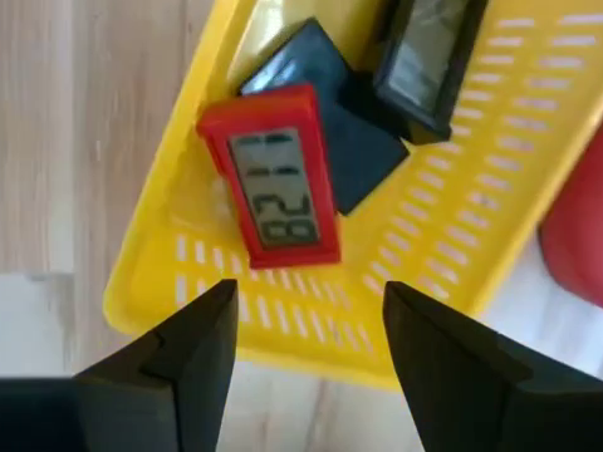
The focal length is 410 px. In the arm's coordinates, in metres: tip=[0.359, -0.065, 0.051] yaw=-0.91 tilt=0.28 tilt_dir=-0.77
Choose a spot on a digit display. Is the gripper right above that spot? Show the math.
Digit display: pixel (271, 178)
Where the gripper would land: (272, 247)
Offset right in the picture: about -0.003 m
Offset up in the picture: about 0.026 m
Picture right, in the arm's axes = (cos(yaw), sin(yaw)) = (cos(-0.91), sin(-0.91)) = (0.614, -0.790)
Picture up, in the arm's axes = (-sin(yaw), cos(yaw)) = (0.790, 0.614)
Move = offset right * picture right + offset up * picture up = -0.003 * (0.614, -0.790) + 0.026 * (0.790, 0.614) = (0.019, 0.018) m
Goal = tip + move = (0.359, -0.065) + (0.019, 0.018) = (0.378, -0.047) m
Length of the move = sqrt(0.019^2 + 0.018^2) = 0.026 m
Lined up (within 0.02 m)? 0.026 >= 0.02, so no
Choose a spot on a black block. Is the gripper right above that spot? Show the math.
Black block: pixel (334, 123)
Where the gripper would land: (272, 247)
Offset right in the picture: about 0.023 m
Offset up in the picture: about 0.042 m
Picture right, in the arm's axes = (cos(yaw), sin(yaw)) = (cos(-0.91), sin(-0.91)) = (0.614, -0.790)
Picture up, in the arm's axes = (-sin(yaw), cos(yaw)) = (0.790, 0.614)
Move = offset right * picture right + offset up * picture up = 0.023 * (0.614, -0.790) + 0.042 * (0.790, 0.614) = (0.047, 0.008) m
Goal = tip + move = (0.359, -0.065) + (0.047, 0.008) = (0.406, -0.057) m
Length of the move = sqrt(0.047^2 + 0.008^2) = 0.048 m
Lined up (within 0.02 m)? 0.048 >= 0.02, so no
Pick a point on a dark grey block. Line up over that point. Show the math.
Dark grey block: pixel (431, 53)
Where the gripper would land: (272, 247)
Offset right in the picture: about 0.051 m
Offset up in the picture: about 0.066 m
Picture right, in the arm's axes = (cos(yaw), sin(yaw)) = (cos(-0.91), sin(-0.91)) = (0.614, -0.790)
Picture up, in the arm's axes = (-sin(yaw), cos(yaw)) = (0.790, 0.614)
Move = offset right * picture right + offset up * picture up = 0.051 * (0.614, -0.790) + 0.066 * (0.790, 0.614) = (0.083, 0.000) m
Goal = tip + move = (0.359, -0.065) + (0.083, 0.000) = (0.442, -0.065) m
Length of the move = sqrt(0.083^2 + 0.000^2) = 0.083 m
Lined up already (within 0.02 m)? 0.083 >= 0.02, so no
